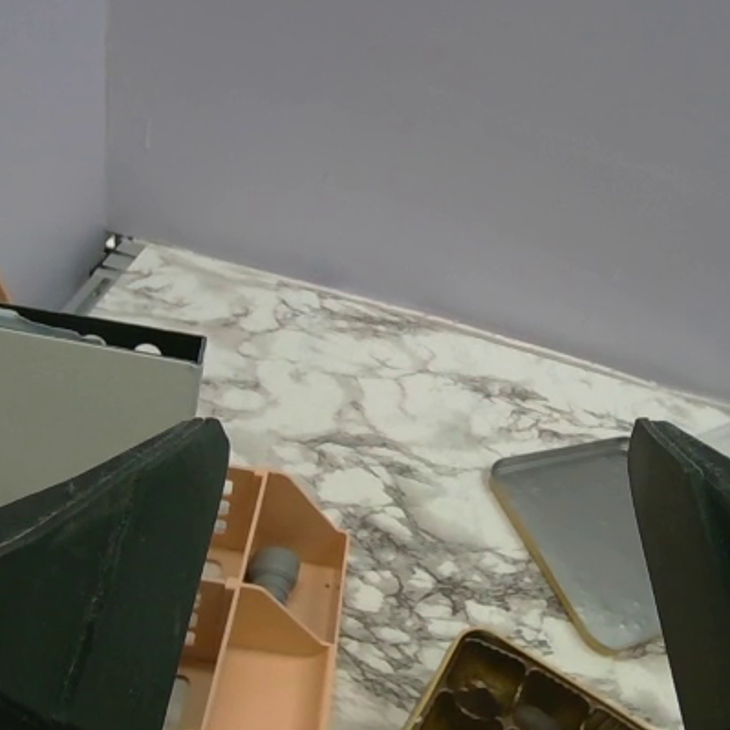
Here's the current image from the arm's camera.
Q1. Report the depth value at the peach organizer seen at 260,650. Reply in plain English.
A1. It's about 41.9 centimeters away.

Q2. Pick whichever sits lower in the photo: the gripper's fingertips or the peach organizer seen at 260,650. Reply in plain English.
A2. The peach organizer seen at 260,650 is lower in the photo.

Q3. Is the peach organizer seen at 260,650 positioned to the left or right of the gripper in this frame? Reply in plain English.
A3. Pretty sure it's left.

